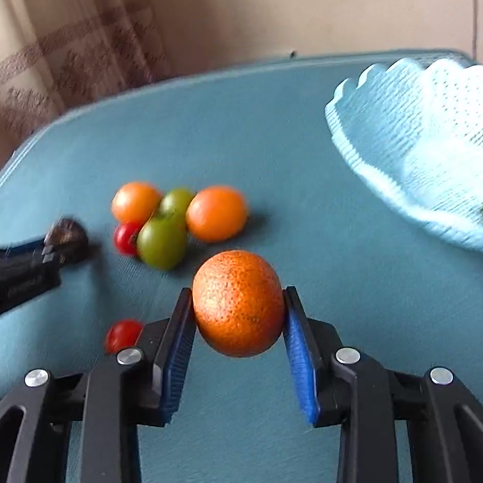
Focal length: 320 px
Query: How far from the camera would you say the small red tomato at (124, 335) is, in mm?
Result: 164 millimeters.
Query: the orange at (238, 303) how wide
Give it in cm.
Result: 3.2 centimeters.
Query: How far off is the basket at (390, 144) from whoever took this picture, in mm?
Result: 235 millimeters.
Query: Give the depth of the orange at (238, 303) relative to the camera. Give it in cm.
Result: 10.1 centimeters.
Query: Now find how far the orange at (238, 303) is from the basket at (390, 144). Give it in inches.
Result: 8.1 inches.
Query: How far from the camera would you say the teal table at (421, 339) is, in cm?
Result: 13.8 centimeters.
